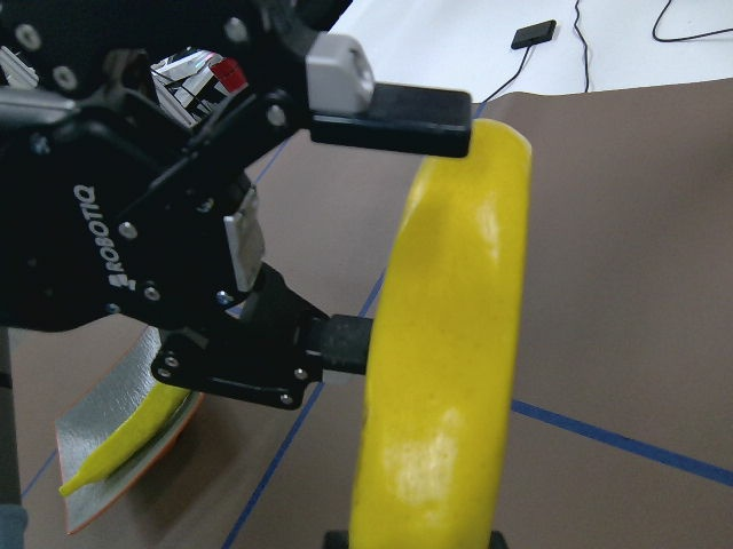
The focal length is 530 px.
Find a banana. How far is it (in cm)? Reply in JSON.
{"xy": [164, 399], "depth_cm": 58.3}
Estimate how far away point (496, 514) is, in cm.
40.9
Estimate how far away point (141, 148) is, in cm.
13.6
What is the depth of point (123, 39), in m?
0.119
